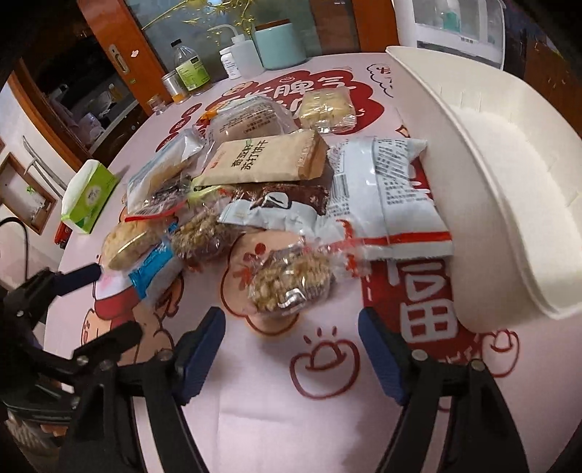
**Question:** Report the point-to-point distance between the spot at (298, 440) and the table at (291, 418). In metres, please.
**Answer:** About 0.018 m

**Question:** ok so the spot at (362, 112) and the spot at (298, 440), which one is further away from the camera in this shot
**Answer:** The spot at (362, 112)

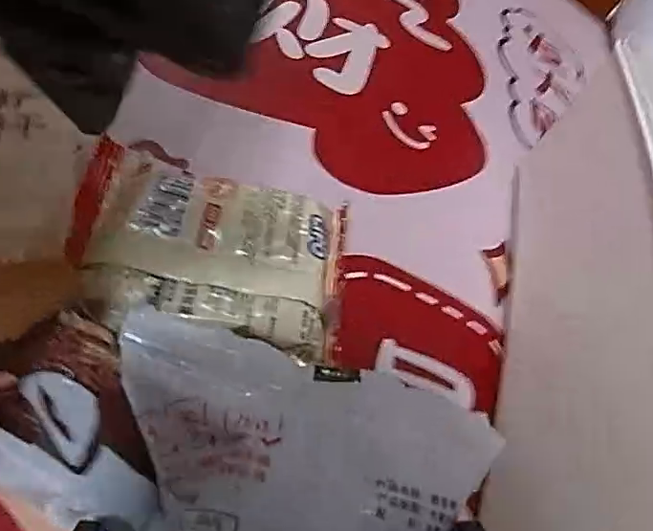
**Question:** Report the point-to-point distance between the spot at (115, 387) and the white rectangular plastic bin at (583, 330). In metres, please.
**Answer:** About 0.131 m

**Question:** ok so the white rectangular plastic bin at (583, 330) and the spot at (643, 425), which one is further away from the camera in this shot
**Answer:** The white rectangular plastic bin at (583, 330)

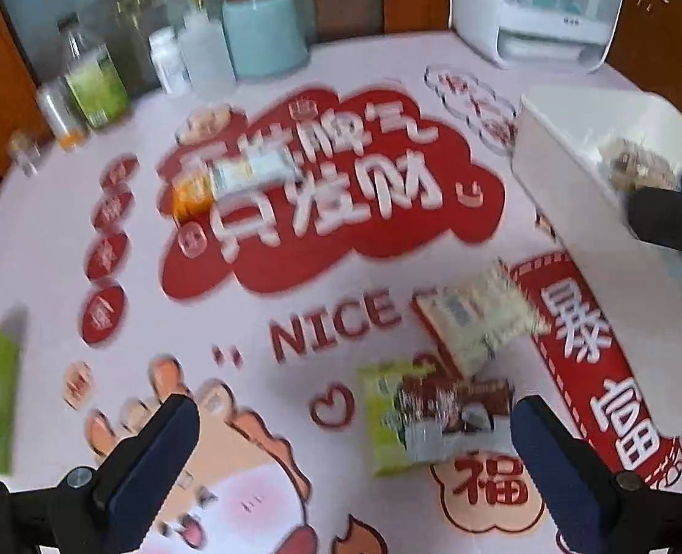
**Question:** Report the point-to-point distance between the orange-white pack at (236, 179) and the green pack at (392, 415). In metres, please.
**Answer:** About 0.244 m

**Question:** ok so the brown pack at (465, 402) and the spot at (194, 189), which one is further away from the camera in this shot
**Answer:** The spot at (194, 189)

